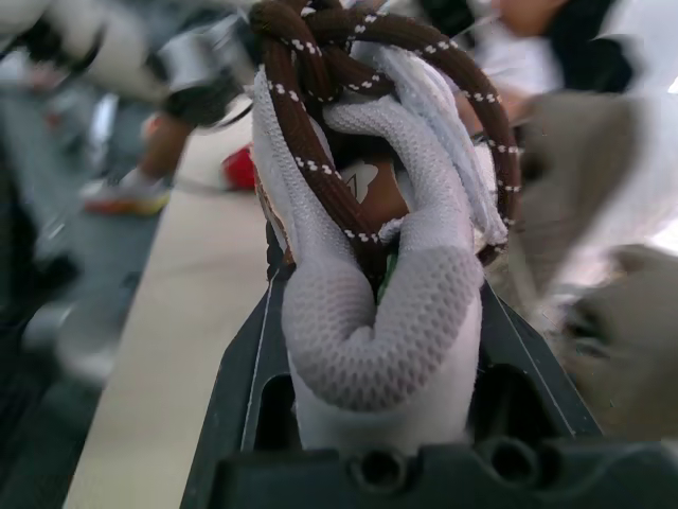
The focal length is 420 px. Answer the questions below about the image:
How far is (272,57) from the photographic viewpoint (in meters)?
0.068

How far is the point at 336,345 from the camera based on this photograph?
60mm

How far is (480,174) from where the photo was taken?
0.224 ft

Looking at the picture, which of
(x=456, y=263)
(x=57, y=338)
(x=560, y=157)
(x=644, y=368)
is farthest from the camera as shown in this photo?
(x=57, y=338)

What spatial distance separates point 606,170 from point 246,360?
0.272 meters

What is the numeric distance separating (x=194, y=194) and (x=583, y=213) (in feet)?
1.413

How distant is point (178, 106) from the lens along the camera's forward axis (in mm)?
342

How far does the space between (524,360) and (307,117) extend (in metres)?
0.052

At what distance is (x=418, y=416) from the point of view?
0.064 meters

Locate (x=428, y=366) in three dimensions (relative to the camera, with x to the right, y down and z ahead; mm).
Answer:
(13, 16, 61)

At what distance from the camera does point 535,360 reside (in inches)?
2.59

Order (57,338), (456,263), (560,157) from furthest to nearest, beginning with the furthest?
(57,338)
(560,157)
(456,263)

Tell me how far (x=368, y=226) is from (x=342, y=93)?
0.027 m

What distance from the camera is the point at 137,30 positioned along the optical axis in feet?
1.106

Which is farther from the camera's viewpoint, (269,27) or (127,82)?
(127,82)

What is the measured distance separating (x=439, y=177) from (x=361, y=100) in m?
0.021

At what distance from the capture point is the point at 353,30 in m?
0.071

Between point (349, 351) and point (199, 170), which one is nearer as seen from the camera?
point (349, 351)

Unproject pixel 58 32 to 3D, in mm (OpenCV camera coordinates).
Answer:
(-209, -167, 305)

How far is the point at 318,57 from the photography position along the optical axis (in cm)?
7.0

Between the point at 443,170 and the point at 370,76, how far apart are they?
22mm

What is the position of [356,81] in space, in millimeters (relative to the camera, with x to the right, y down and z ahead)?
(3, -30, 72)

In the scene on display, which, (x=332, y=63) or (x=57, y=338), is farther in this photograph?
(x=57, y=338)
